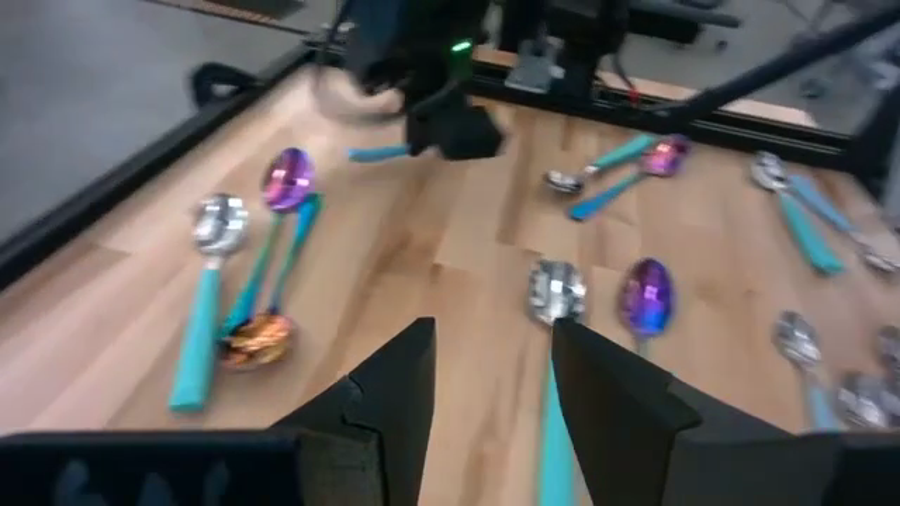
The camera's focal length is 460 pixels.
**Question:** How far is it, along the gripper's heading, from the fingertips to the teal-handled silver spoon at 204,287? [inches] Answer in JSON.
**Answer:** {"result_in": 8}

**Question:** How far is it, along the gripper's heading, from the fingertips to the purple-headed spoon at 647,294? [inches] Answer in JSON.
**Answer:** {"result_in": 9}

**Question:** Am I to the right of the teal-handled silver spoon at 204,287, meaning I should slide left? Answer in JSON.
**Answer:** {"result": true}

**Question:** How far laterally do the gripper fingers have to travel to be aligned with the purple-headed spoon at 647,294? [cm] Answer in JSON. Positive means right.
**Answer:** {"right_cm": 14}

